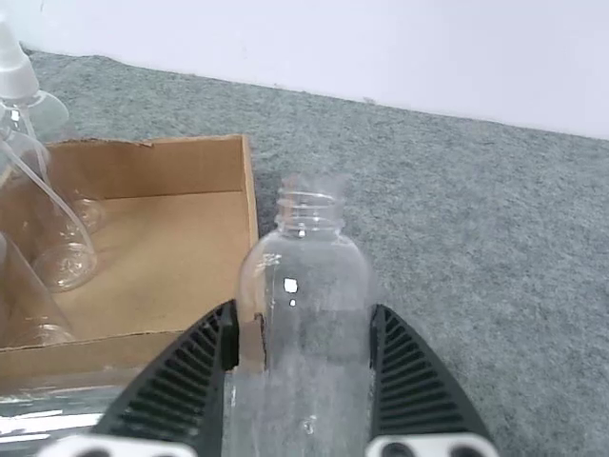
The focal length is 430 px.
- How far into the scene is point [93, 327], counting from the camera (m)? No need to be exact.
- About 0.21 m from the camera.
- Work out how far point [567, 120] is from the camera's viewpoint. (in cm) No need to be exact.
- I'd estimate 32 cm.
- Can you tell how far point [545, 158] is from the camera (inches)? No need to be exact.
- It's about 12 in away.
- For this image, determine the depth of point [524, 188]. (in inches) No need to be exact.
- It's about 11 in away.
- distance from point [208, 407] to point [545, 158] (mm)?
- Around 293 mm, point to point.
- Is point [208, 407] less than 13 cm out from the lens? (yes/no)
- yes
